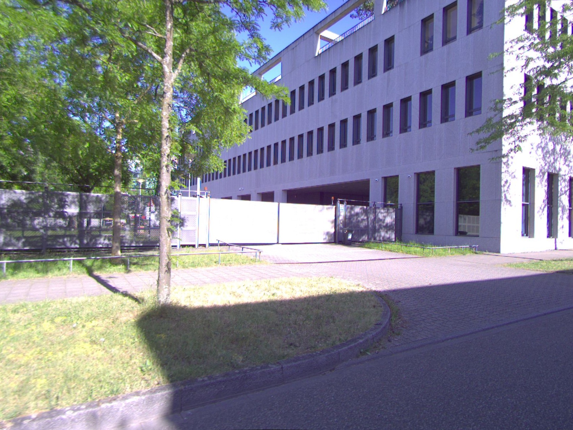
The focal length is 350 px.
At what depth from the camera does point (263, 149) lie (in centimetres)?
3953

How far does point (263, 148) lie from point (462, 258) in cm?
2875

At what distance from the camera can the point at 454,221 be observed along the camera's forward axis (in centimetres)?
2092

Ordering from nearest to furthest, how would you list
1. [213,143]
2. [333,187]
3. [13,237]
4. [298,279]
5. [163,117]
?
[163,117]
[298,279]
[213,143]
[13,237]
[333,187]

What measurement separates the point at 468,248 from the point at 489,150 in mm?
5409

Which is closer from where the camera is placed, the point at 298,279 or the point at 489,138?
the point at 298,279

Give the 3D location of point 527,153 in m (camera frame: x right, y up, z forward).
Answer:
(13.52, 3.35, 20.40)

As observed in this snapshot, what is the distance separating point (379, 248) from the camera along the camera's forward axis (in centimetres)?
1693

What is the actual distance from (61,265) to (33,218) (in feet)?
18.7

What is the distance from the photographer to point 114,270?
334 inches

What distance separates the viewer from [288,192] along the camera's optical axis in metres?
42.1

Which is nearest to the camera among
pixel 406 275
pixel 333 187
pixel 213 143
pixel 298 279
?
pixel 298 279

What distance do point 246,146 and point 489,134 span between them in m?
31.2

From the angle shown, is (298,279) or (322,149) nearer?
(298,279)

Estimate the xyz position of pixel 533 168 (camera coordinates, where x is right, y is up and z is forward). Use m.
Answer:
(14.14, 2.57, 20.80)

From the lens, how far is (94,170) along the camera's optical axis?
13.2 metres

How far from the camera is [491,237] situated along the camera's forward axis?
61.9 ft

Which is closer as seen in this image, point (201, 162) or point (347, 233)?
point (201, 162)

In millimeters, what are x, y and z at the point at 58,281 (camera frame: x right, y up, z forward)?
(-4669, -1297, 7035)

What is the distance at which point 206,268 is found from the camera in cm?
920

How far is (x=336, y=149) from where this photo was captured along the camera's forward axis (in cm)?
2932

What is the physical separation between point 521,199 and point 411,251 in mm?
9494

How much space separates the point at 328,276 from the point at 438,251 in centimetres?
952
